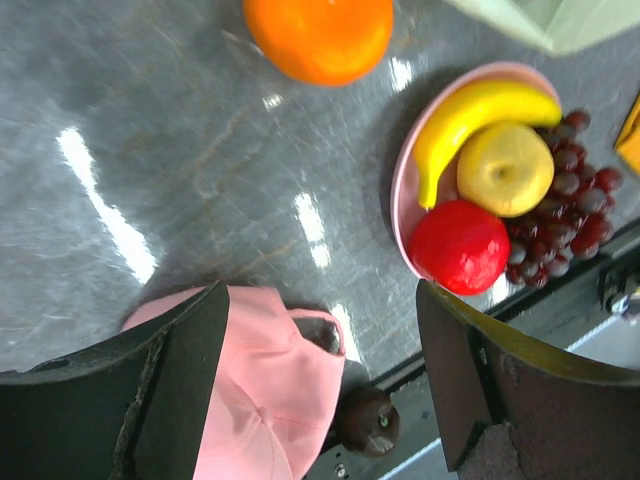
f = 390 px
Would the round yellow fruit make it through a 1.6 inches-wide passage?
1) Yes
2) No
2
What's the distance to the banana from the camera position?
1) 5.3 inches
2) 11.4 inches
2
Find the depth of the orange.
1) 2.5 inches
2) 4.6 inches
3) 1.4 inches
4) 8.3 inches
4
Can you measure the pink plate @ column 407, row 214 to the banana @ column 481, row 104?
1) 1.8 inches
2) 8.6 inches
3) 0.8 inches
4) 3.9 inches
4
